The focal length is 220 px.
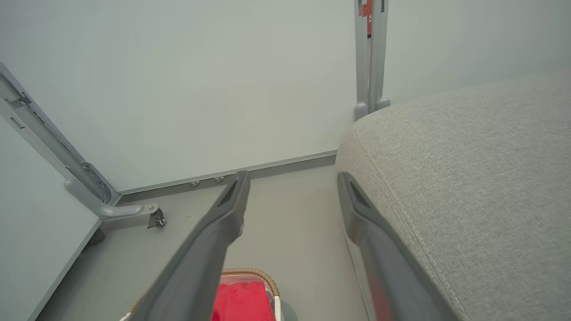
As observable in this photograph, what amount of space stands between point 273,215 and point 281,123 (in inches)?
11.35

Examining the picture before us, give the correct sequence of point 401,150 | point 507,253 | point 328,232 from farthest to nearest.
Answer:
point 328,232
point 401,150
point 507,253

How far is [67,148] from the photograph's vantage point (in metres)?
0.698

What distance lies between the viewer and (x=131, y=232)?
30.07 inches

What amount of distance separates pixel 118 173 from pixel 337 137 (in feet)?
2.591

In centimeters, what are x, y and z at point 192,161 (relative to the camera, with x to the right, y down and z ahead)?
(-32.3, 0.5, 76.4)

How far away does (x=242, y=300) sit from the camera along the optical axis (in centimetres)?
34.2

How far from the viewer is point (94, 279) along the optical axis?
642mm

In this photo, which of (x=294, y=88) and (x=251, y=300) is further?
(x=294, y=88)

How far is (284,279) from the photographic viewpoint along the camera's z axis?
52.8 cm

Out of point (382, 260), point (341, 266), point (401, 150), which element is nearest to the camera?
point (382, 260)

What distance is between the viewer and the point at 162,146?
0.723 meters

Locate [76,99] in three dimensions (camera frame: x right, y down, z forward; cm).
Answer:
(-61.1, -17.8, 61.5)

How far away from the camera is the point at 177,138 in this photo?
707mm

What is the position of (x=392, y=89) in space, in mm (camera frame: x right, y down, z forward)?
(314, -206, 635)

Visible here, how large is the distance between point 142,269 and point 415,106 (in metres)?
0.809

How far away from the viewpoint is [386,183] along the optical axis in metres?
0.279

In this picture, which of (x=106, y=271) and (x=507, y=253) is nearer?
(x=507, y=253)

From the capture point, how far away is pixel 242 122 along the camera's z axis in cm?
68.3

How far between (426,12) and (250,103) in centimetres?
50.6

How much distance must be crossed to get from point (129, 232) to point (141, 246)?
0.109 metres

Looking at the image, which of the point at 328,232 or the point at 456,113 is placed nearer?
the point at 456,113

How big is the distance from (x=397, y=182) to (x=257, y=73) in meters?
0.472
